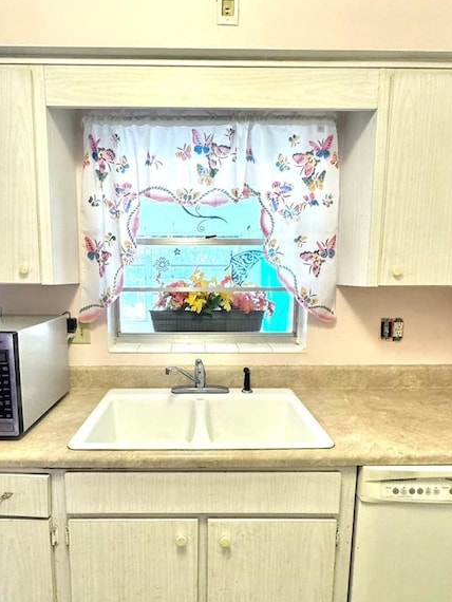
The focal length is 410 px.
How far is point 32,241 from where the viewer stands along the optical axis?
1.44 meters

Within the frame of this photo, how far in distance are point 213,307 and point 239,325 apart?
0.48 feet

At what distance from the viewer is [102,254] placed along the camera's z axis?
173 centimetres

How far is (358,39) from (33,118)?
114 cm

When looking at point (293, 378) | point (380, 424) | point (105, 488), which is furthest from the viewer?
point (293, 378)

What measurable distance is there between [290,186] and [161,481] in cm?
125

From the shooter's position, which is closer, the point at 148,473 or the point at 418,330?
the point at 148,473

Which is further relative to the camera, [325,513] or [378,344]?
[378,344]

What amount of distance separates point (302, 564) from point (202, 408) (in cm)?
65

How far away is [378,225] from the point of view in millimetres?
1546

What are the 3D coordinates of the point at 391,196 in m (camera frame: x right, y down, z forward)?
(0.59, -0.37, 1.54)

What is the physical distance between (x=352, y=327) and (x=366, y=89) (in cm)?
94

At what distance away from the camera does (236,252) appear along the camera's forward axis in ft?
6.20

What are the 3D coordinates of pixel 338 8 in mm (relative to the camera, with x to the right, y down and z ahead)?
(371, -971, 1463)

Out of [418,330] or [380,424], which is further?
[418,330]

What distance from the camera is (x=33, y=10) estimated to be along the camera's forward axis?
1.39 metres

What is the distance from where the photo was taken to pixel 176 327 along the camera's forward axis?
190 centimetres

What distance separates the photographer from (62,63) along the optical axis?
4.61ft

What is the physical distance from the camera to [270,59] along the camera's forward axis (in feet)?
4.85

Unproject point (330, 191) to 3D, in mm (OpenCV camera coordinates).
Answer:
(428, -448, 1768)

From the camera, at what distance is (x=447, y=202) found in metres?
1.54

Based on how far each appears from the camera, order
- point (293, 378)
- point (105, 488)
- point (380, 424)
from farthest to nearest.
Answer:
1. point (293, 378)
2. point (380, 424)
3. point (105, 488)

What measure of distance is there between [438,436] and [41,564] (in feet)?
4.42
